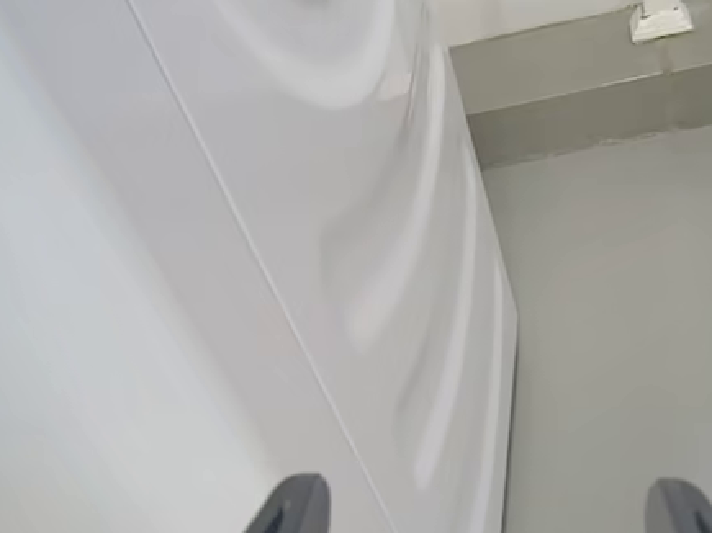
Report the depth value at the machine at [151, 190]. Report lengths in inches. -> About 8 inches
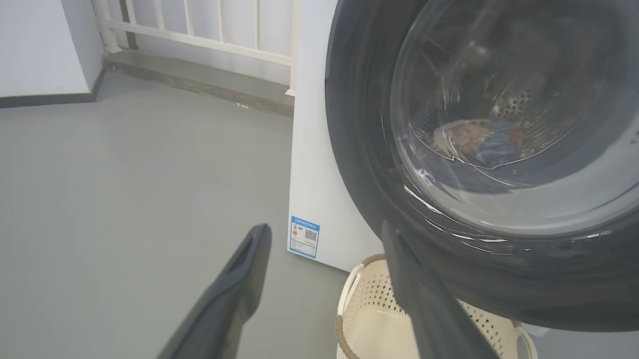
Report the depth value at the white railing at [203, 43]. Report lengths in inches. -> About 48 inches
